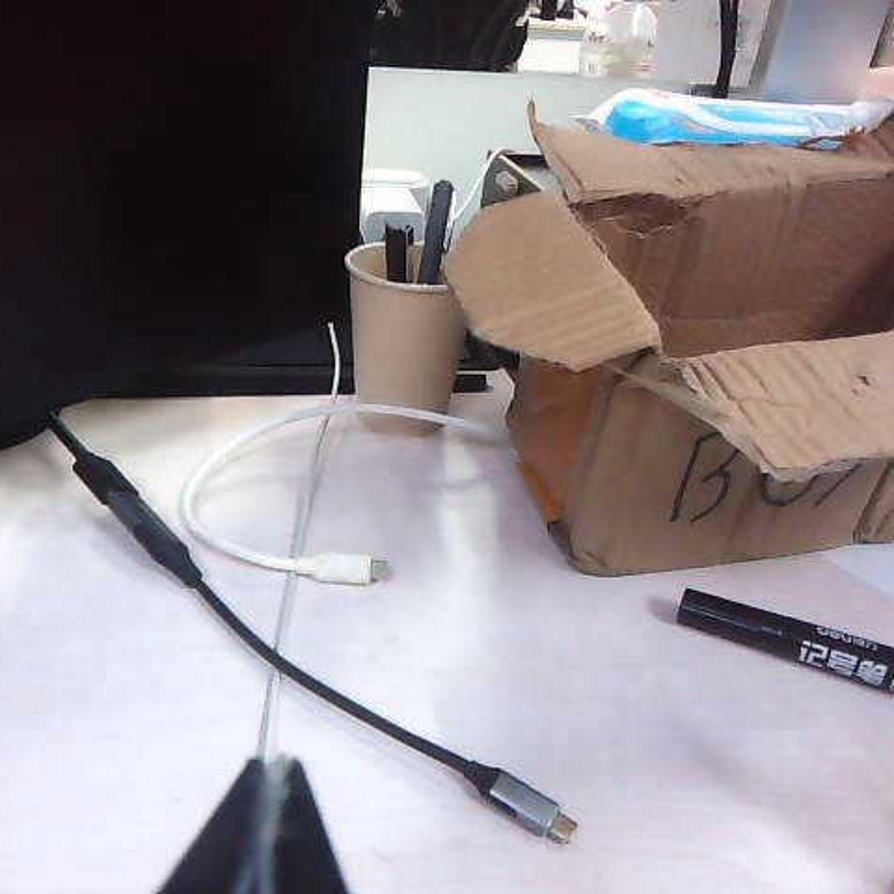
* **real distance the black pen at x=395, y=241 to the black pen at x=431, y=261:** 2.5 cm.
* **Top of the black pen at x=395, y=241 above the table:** 10.8 cm.
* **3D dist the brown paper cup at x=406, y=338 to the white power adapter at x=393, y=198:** 18.8 cm.
